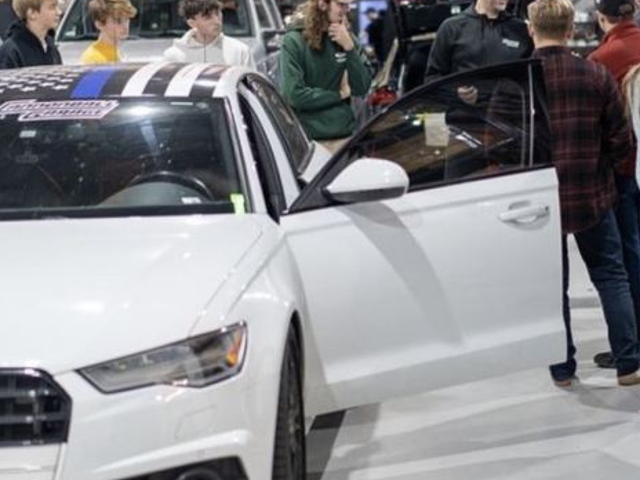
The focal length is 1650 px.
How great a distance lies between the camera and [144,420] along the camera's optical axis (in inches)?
160

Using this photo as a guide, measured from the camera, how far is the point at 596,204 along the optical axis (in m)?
6.24

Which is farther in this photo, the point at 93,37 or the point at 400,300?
the point at 93,37

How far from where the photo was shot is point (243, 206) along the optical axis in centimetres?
498

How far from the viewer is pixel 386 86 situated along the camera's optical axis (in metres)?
15.4

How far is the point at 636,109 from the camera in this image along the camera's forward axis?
229 inches

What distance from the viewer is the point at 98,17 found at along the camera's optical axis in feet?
27.2

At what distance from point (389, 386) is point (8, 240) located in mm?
1230

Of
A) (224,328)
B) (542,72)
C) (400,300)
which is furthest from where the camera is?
(542,72)

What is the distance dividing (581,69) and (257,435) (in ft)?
8.27

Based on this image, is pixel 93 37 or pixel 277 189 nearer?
pixel 277 189

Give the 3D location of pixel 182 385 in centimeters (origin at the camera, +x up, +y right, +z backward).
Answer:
(-36, -34, -413)

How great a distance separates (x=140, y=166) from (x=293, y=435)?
3.55ft

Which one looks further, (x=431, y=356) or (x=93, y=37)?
(x=93, y=37)

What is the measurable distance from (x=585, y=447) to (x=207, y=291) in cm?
188

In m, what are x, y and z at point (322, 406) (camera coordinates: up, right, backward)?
(-0.50, 0.01, -4.98)

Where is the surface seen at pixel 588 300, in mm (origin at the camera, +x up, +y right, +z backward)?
(-314, 1399, -8574)

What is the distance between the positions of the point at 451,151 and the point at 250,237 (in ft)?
3.95

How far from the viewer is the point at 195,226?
483 cm

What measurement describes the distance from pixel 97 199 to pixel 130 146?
213 mm

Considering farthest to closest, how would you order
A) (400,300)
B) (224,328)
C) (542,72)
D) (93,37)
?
(93,37) > (542,72) > (400,300) > (224,328)

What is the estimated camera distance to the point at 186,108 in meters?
5.32

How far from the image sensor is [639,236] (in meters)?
6.88
